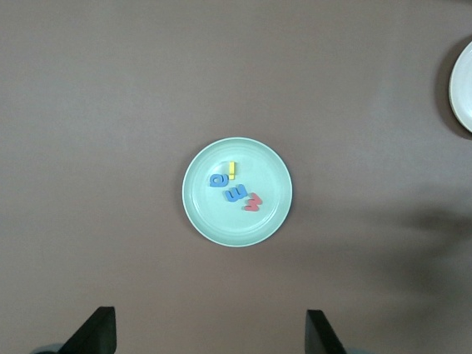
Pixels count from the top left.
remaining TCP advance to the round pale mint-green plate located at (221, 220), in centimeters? 45 centimeters.
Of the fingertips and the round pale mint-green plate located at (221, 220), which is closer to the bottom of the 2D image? The fingertips.
